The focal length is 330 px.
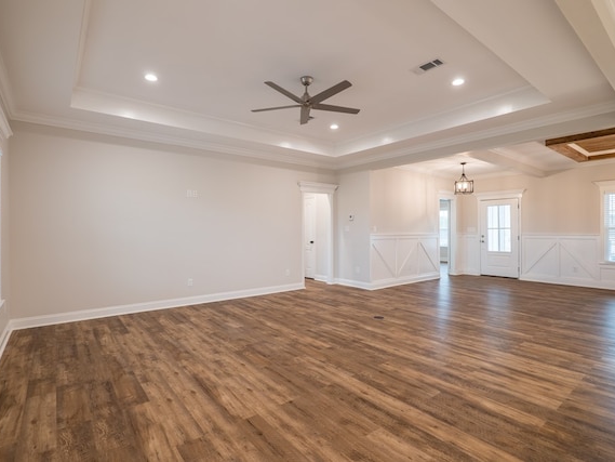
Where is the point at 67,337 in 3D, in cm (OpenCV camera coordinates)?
(-283, 125, 381)

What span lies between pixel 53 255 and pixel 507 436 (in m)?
5.27

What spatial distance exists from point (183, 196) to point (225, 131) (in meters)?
1.28

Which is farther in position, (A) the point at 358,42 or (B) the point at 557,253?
(B) the point at 557,253

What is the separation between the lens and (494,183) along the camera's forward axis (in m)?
9.02

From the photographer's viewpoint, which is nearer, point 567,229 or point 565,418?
point 565,418

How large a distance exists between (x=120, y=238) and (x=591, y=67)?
19.6 feet

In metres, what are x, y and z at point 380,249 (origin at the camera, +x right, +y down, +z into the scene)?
(1.59, 0.40, 7.26)

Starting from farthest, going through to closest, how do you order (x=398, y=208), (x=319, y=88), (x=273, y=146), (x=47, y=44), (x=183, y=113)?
(x=398, y=208) > (x=273, y=146) > (x=183, y=113) > (x=319, y=88) > (x=47, y=44)

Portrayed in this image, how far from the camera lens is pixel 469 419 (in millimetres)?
2220

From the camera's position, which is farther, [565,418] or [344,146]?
[344,146]

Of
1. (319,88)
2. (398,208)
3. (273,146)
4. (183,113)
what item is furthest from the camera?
(398,208)

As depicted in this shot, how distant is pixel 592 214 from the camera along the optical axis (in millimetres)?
7459

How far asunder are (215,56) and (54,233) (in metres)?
3.24

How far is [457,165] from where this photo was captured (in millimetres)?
7760

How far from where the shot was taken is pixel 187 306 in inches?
212

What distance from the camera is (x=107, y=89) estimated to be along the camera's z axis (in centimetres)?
399

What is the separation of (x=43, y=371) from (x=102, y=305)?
1939 millimetres

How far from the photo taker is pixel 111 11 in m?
2.59

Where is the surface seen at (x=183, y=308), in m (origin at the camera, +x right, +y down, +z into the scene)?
(-1.99, 1.24, 5.23)

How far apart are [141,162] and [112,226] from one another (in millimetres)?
1065

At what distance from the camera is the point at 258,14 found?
269cm

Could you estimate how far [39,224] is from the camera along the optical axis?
4.27 metres
